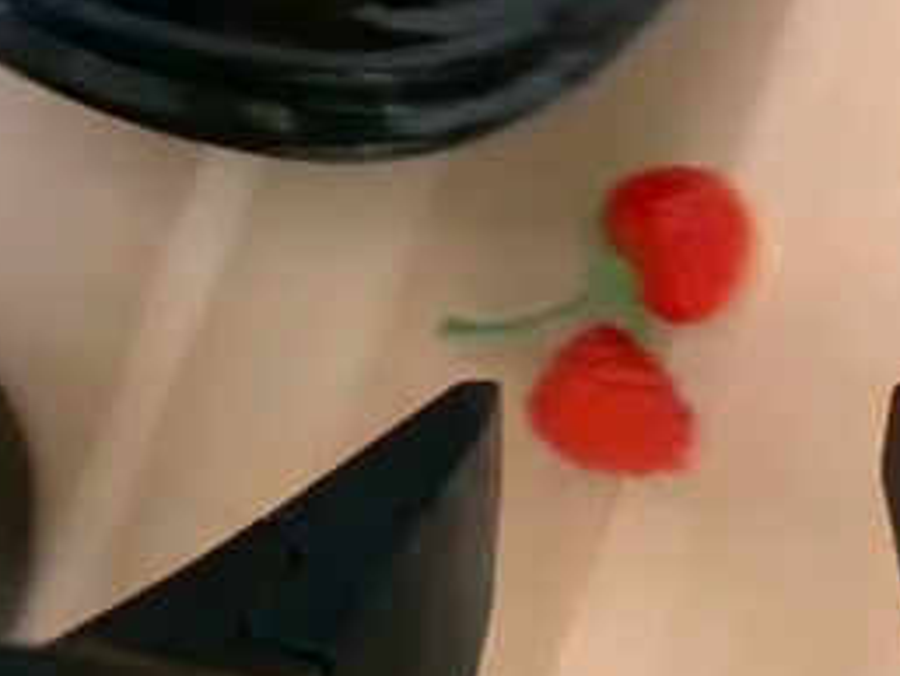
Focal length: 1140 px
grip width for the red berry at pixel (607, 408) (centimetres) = 2.6
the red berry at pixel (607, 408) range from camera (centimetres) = 17.8
